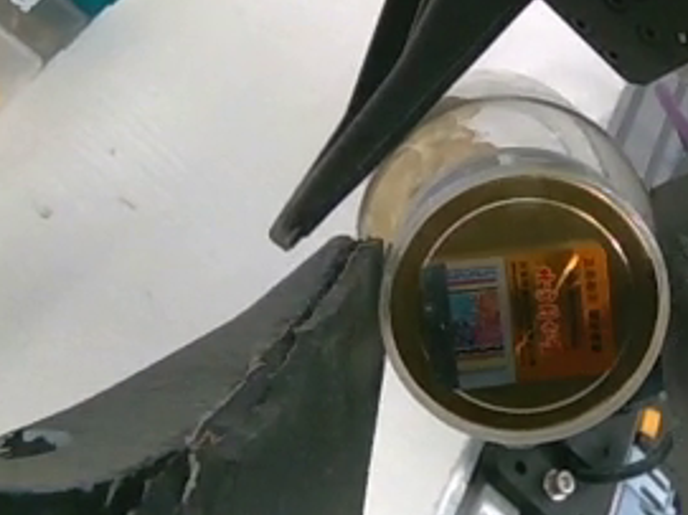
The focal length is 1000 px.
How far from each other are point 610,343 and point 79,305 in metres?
0.249

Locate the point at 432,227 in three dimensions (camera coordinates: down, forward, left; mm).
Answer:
(-4, 135, -12)

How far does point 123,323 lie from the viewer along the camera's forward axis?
36.0 cm

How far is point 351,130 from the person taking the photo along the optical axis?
169 millimetres

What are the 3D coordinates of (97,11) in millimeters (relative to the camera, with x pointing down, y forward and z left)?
(-89, 371, 88)

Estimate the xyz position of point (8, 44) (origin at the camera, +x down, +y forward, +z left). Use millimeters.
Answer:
(-71, 346, 110)

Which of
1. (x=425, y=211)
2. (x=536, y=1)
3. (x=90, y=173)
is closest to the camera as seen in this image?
(x=425, y=211)

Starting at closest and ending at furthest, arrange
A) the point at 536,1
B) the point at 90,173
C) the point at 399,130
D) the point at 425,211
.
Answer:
the point at 425,211 → the point at 399,130 → the point at 90,173 → the point at 536,1

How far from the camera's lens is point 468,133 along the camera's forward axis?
15.7 centimetres

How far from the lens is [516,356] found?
0.138 metres

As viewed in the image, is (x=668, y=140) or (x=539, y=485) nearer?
(x=539, y=485)

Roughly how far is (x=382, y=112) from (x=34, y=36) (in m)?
0.224

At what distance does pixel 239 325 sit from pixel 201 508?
1.50 inches

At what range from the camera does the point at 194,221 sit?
38.9 cm

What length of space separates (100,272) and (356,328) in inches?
9.84

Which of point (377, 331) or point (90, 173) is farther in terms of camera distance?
point (90, 173)

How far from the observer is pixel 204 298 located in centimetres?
38.0

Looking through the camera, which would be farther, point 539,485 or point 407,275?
point 539,485

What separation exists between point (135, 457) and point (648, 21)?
5.98 inches

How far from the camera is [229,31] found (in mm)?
431

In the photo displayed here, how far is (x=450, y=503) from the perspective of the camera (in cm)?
41.4

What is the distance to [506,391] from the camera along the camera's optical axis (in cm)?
14.0

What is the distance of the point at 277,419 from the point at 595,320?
0.198 feet
